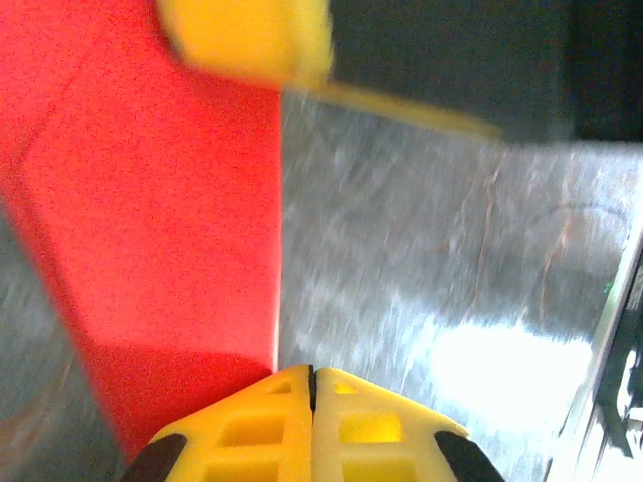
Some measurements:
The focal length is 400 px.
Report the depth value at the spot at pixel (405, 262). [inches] I'd estimate 4.9 inches.
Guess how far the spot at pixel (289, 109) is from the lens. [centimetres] The spot at pixel (289, 109) sits about 9.5 centimetres away.
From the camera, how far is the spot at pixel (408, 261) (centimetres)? 12.4 centimetres.
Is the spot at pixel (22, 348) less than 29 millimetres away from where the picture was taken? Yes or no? no
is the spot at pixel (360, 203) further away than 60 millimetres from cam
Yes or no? yes
